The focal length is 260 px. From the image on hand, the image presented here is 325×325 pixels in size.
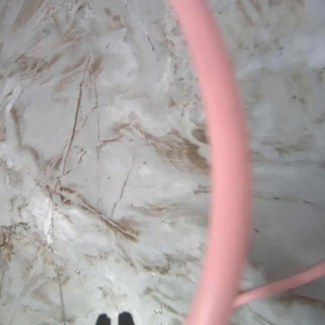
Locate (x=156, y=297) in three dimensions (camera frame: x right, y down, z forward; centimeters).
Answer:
(-0.4, 7.5, 15.1)

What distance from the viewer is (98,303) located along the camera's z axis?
6.44 inches

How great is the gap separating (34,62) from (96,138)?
112 millimetres

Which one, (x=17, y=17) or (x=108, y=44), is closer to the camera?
(x=108, y=44)

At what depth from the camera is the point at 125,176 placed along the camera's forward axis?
0.570 ft

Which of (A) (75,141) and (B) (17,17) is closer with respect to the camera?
(A) (75,141)

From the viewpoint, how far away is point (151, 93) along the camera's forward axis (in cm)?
17.7

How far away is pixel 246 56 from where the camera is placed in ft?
0.518

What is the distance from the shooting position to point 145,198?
0.541 feet

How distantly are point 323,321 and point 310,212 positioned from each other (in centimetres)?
4.5

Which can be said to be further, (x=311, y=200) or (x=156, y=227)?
(x=156, y=227)

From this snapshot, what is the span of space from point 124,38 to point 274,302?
0.182 m

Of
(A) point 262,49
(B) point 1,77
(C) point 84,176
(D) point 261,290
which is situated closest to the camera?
(D) point 261,290

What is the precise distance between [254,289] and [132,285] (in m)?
0.070

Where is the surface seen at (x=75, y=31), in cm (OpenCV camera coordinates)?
(-7.6, -10.5, 21.8)

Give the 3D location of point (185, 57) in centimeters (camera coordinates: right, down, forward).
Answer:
(1.2, -6.2, 17.2)

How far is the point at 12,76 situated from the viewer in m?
0.245

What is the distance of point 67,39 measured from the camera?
22.0 cm

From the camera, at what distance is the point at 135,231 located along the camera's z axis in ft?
0.536

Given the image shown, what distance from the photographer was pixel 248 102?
6.02 inches

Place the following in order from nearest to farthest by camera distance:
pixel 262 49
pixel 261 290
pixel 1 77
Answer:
1. pixel 261 290
2. pixel 262 49
3. pixel 1 77

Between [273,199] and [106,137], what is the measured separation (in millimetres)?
112

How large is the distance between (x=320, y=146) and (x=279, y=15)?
0.230ft
